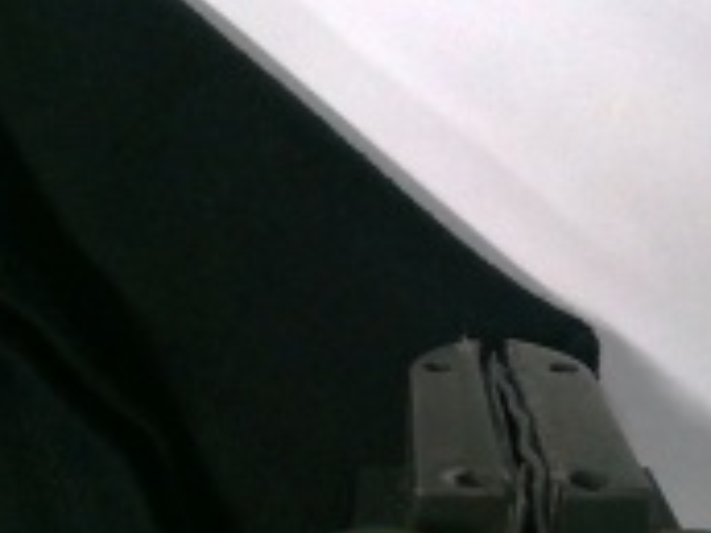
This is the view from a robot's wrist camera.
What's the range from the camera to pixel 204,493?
105mm
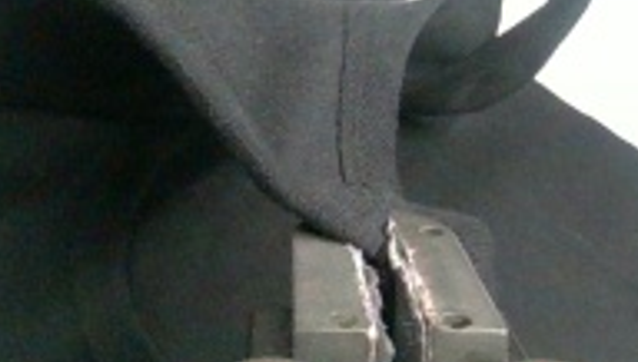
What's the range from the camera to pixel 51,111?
190mm
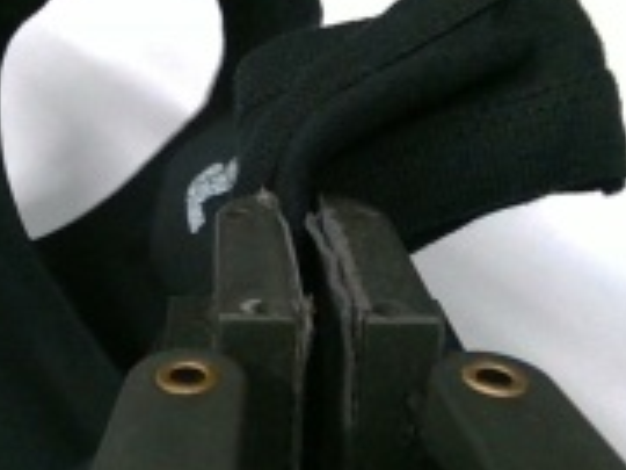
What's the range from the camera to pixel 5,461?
208mm
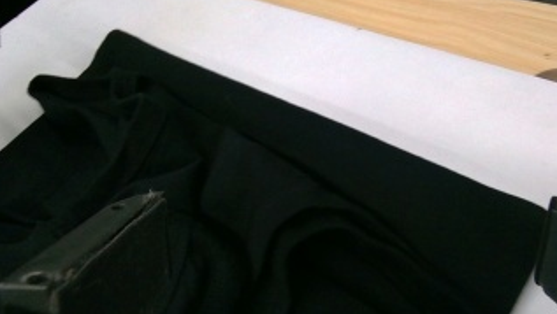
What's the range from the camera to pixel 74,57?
399mm
